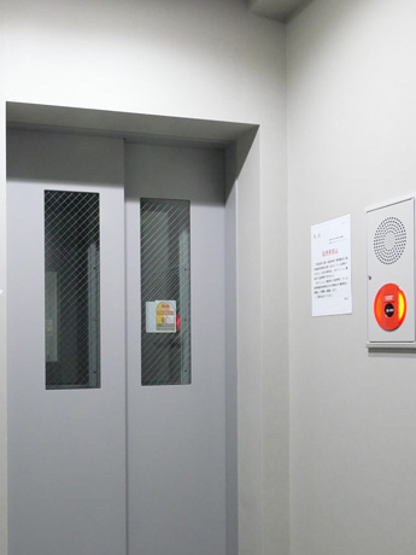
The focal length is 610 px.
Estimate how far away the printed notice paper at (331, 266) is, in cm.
193.3
